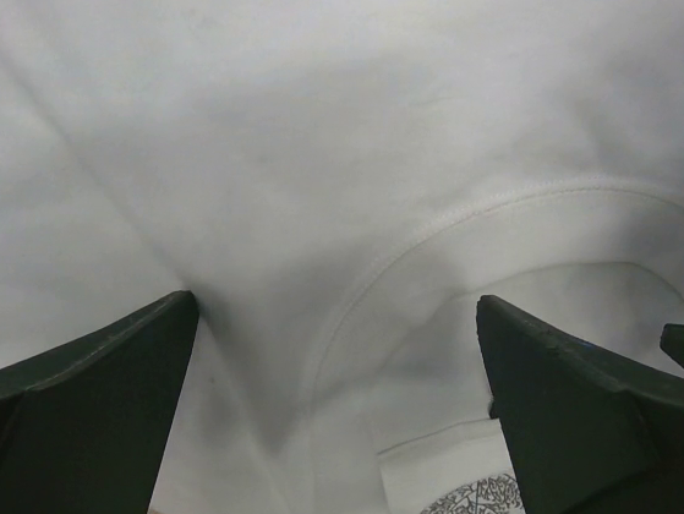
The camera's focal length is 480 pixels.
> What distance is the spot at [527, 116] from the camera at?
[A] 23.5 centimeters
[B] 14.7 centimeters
[B] 14.7 centimeters
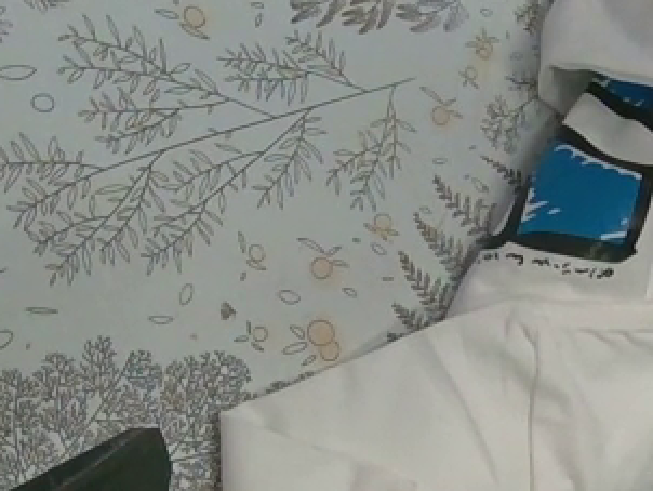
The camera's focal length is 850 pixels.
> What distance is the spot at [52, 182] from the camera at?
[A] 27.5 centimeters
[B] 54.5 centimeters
[A] 27.5 centimeters
